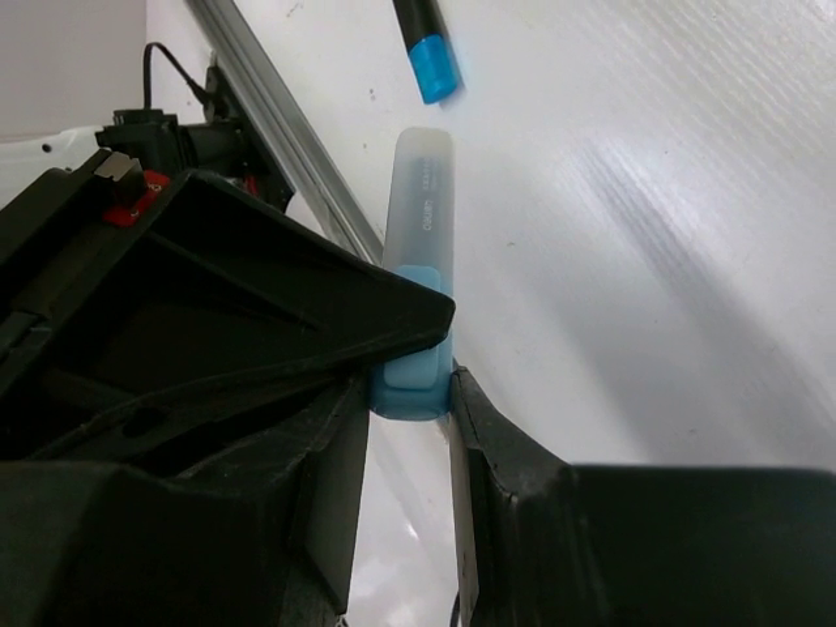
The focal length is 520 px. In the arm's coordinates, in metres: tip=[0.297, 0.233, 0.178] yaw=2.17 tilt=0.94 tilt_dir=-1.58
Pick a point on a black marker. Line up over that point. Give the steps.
Black marker: pixel (425, 45)
Where the gripper would land: (668, 264)
Error right in the picture ~ -0.160 m
Error up in the picture ~ 0.104 m
Picture right, in the arm's axes = (cos(yaw), sin(yaw)) = (cos(2.17), sin(2.17)) = (-0.564, 0.826)
Picture up, in the arm's axes = (-sin(yaw), cos(yaw)) = (-0.826, -0.564)
Move = error right * picture right + error up * picture up = -0.160 * (-0.564, 0.826) + 0.104 * (-0.826, -0.564) = (0.004, -0.191) m
Target = tip + move = (0.297, 0.233) + (0.004, -0.191) = (0.301, 0.042) m
Distance to move = sqrt(0.004**2 + (-0.191)**2) = 0.191 m
Lined up before moving (within 0.02 m)? 0.191 >= 0.02, so no
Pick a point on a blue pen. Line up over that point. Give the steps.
Blue pen: pixel (418, 235)
Where the gripper would land: (668, 264)
Error right in the picture ~ -0.017 m
Error up in the picture ~ 0.035 m
Picture right, in the arm's axes = (cos(yaw), sin(yaw)) = (cos(2.17), sin(2.17)) = (-0.564, 0.826)
Picture up, in the arm's axes = (-sin(yaw), cos(yaw)) = (-0.826, -0.564)
Move = error right * picture right + error up * picture up = -0.017 * (-0.564, 0.826) + 0.035 * (-0.826, -0.564) = (-0.019, -0.034) m
Target = tip + move = (0.297, 0.233) + (-0.019, -0.034) = (0.278, 0.199) m
Distance to move = sqrt((-0.019)**2 + (-0.034)**2) = 0.039 m
Lined up before moving (within 0.02 m)? 0.039 >= 0.02, so no
